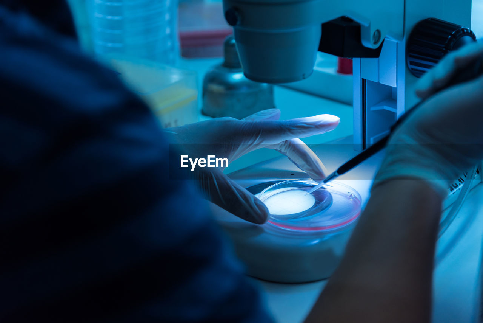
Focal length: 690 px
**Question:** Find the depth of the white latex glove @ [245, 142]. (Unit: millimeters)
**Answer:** 632

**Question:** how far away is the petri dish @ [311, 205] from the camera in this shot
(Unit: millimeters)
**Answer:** 586

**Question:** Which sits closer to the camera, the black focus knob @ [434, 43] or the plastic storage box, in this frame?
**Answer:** black focus knob

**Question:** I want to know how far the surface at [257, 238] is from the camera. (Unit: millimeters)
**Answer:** 547

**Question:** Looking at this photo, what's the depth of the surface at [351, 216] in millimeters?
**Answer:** 566

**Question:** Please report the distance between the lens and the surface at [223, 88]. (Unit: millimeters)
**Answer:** 797

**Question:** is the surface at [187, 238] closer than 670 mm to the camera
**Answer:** yes

